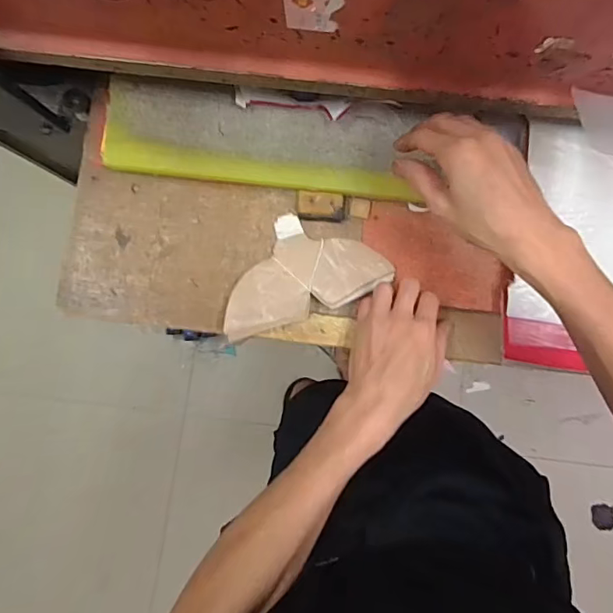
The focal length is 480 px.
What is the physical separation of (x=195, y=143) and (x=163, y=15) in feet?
0.48

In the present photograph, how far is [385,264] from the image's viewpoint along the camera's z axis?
515mm

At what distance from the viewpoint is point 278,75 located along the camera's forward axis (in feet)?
1.38

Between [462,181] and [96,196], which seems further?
[96,196]

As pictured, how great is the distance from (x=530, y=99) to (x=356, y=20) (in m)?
0.19

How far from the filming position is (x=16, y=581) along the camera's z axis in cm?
151.7

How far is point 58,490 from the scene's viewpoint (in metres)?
1.56

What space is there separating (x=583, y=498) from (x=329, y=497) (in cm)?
136.9

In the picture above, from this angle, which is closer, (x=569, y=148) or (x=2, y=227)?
(x=569, y=148)

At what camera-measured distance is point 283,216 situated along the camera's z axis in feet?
1.72

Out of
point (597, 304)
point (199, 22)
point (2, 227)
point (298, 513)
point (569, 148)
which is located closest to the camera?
point (597, 304)

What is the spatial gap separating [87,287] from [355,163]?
322mm

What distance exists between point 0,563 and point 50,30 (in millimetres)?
1600

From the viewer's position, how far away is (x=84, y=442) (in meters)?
1.57

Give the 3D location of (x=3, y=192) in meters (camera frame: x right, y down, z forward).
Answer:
(-0.929, -0.370, 1.509)

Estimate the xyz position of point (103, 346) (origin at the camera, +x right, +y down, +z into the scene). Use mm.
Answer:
(-610, 101, 1535)

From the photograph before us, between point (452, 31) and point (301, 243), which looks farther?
point (301, 243)

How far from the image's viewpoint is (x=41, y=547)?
154.5 centimetres

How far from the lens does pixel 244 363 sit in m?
1.51

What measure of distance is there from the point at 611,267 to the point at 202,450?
1.25 metres

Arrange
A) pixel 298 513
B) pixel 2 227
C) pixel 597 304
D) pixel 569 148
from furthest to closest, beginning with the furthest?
1. pixel 2 227
2. pixel 569 148
3. pixel 298 513
4. pixel 597 304

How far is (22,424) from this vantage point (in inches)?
62.66

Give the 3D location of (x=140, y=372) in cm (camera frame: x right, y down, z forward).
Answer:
(-49.3, 18.0, 152.2)
